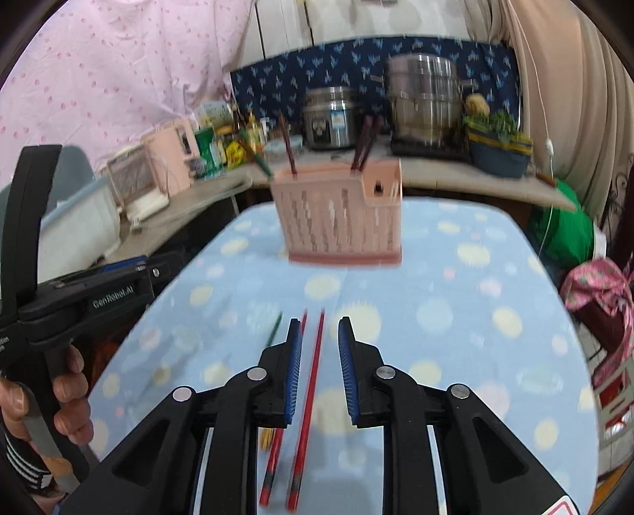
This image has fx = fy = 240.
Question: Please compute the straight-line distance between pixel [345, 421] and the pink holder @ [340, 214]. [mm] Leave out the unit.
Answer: 255

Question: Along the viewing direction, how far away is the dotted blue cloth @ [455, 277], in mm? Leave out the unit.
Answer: 318

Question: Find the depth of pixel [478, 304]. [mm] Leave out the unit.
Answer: 271

